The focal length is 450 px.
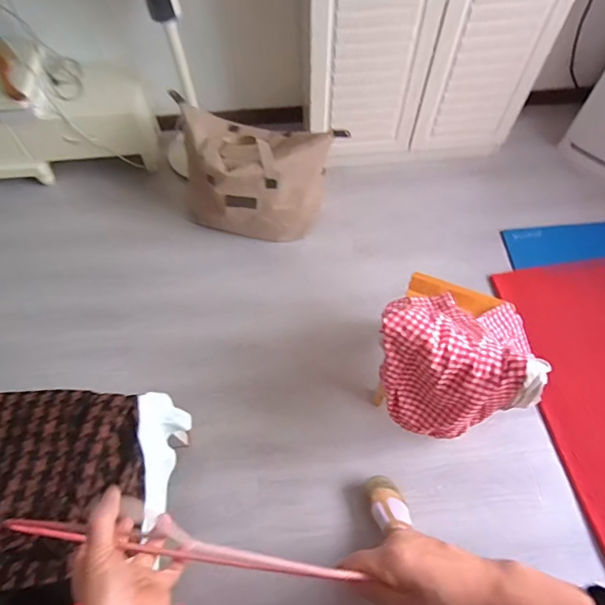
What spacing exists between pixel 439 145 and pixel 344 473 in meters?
1.245

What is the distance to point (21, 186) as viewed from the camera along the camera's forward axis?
5.788ft

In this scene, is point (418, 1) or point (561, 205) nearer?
point (418, 1)

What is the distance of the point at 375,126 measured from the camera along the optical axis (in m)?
1.615

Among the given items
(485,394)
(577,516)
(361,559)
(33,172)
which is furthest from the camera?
(33,172)

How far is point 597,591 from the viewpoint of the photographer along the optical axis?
353 mm

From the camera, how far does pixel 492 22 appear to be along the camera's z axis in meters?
1.313

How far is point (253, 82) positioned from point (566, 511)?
176.6 centimetres

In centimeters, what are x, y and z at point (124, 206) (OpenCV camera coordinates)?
(-72.8, -39.4, 182.9)

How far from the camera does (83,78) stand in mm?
1593

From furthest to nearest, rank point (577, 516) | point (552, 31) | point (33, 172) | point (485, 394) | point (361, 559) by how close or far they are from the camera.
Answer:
point (33, 172)
point (552, 31)
point (577, 516)
point (485, 394)
point (361, 559)

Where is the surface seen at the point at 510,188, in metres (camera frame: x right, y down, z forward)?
(0.830, -0.454, 1.784)

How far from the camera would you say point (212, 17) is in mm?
1541

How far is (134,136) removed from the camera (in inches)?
64.24

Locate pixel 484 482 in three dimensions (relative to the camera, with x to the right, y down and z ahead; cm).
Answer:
(50.7, 50.2, 124.6)

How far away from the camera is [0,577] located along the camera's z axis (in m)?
0.782

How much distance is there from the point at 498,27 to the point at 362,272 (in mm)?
858

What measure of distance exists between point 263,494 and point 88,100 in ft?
4.761

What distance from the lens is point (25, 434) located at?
2.885 ft

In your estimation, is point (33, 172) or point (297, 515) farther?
point (33, 172)

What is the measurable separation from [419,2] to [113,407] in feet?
4.315

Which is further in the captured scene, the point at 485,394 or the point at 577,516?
the point at 577,516

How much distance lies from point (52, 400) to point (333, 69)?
122.1 centimetres
